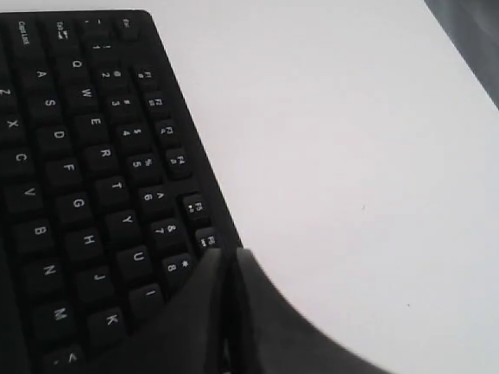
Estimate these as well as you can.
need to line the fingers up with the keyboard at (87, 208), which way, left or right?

left

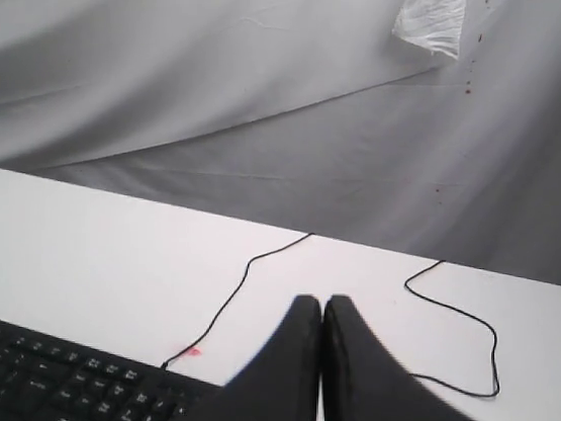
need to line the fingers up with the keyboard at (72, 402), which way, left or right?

left

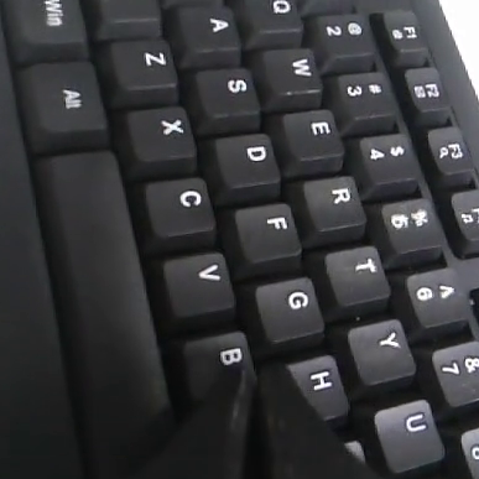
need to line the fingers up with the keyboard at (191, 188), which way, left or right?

left

